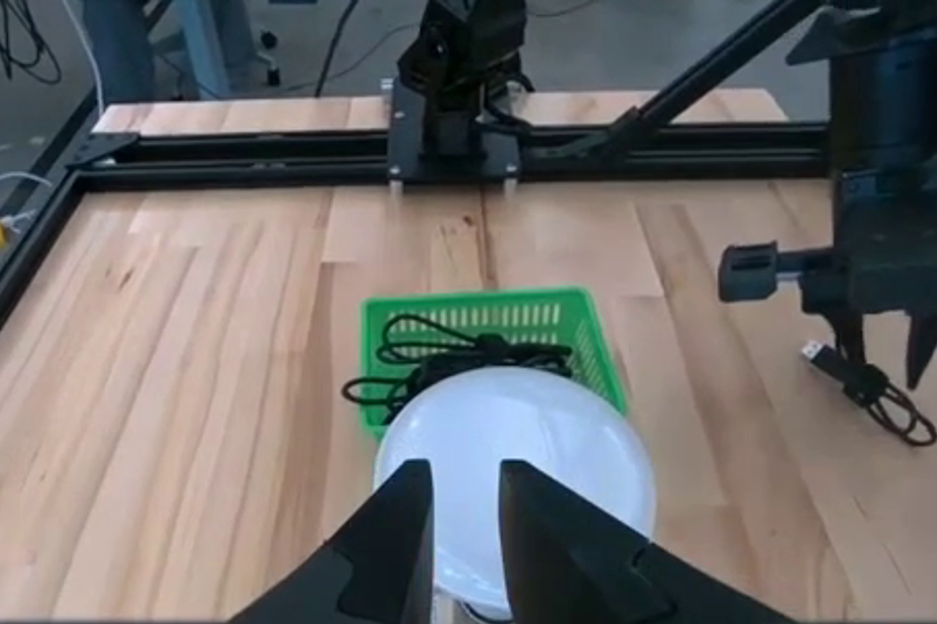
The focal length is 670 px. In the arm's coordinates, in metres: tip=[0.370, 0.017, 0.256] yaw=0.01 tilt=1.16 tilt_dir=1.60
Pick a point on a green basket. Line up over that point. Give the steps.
Green basket: at (542, 317)
Where the gripper would land: below the picture
Offset right in the picture ~ 0.071 m
Offset up in the picture ~ 0.299 m
Picture right, in the arm's axes = (cos(yaw), sin(yaw)) = (cos(0.01), sin(0.01)) = (1.000, 0.010)
Picture up, in the arm's axes = (-sin(yaw), cos(yaw)) = (-0.010, 1.000)
Move = offset right * picture right + offset up * picture up = 0.071 * (1.000, 0.010) + 0.299 * (-0.010, 1.000) = (0.068, 0.300) m
New position = tip + move = (0.370, 0.017) + (0.068, 0.300) = (0.438, 0.317) m
Distance to move = sqrt(0.068**2 + 0.300**2) = 0.308 m
Lined up already (within 0.02 m)? 0.308 >= 0.02, so no
